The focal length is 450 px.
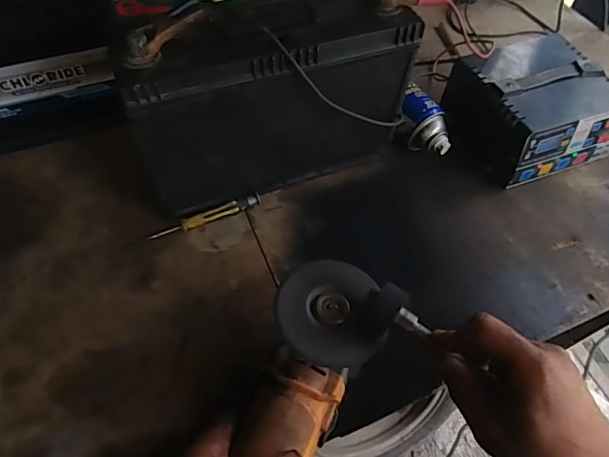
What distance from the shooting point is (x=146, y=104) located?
386 mm

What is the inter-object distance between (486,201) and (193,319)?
1.245 ft

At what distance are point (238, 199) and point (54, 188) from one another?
240 millimetres

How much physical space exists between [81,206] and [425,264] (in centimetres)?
42.0

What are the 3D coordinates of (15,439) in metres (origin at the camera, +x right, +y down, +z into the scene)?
(-0.258, 0.186, 0.408)

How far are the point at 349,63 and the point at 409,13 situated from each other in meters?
0.080

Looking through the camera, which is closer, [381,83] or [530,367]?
[530,367]

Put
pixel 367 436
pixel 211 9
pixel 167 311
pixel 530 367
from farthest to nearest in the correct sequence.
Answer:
pixel 367 436 → pixel 167 311 → pixel 211 9 → pixel 530 367

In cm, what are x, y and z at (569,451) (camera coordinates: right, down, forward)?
(15.9, 13.4, 28.9)

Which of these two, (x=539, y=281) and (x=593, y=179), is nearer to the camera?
(x=539, y=281)

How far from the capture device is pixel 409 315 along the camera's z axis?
36.5 cm

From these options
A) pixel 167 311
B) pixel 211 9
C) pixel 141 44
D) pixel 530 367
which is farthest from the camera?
pixel 167 311

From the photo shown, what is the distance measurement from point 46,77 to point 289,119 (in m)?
0.309

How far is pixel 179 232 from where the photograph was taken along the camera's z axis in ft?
1.730

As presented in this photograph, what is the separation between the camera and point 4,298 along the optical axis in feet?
1.559

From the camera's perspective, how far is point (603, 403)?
1230mm

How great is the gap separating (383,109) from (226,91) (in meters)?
0.199

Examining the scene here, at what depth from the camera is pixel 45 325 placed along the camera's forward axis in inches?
18.18

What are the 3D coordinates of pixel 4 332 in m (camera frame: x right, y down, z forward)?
(-0.303, 0.104, 0.454)

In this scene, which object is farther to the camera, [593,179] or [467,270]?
[593,179]

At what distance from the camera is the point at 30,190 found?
56.2cm

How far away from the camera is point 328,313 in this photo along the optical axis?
38.9 centimetres

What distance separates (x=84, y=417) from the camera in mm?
420
